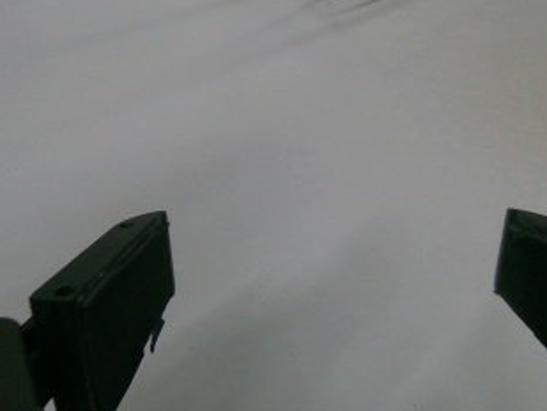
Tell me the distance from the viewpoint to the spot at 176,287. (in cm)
13.8

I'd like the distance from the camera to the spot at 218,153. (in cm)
17.7

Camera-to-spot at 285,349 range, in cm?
12.7

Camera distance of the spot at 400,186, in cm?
17.0

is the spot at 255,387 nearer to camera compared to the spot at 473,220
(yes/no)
yes

